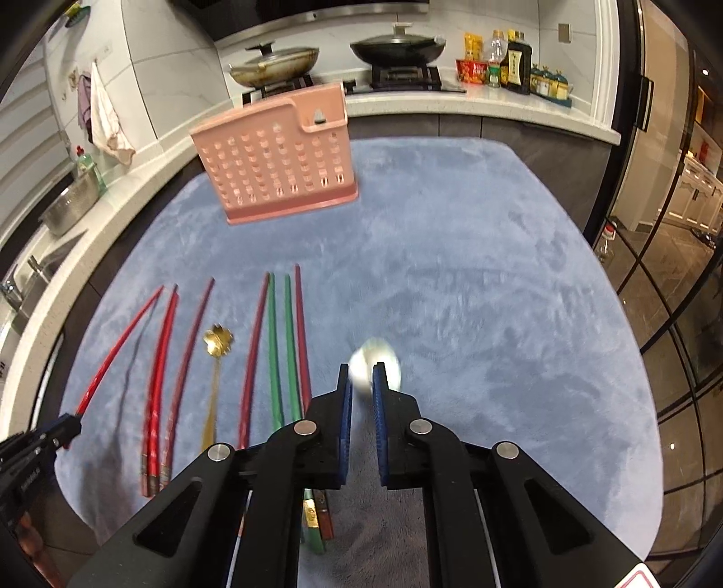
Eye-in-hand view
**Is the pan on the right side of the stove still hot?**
I can't tell its temperature from a photo.

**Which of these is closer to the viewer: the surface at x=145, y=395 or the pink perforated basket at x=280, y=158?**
the surface at x=145, y=395

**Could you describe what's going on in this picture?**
A dark two-jawed gripper reaches over a mottled blue-grey surface in a kitchen, where red and green chopsticks and a gold spoon are laid out near a pink basket with holes. Behind it, a pale counter curves around with two lidded pans on the stove and some bottles to the right. Another gripper is at the left edge, by one of the red sticks.

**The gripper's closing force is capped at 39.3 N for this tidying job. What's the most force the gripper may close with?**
39.3 N

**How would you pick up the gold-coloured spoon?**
Grip it gently by its thin handle.

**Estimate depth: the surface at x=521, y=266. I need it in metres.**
roughly 0.242 meters

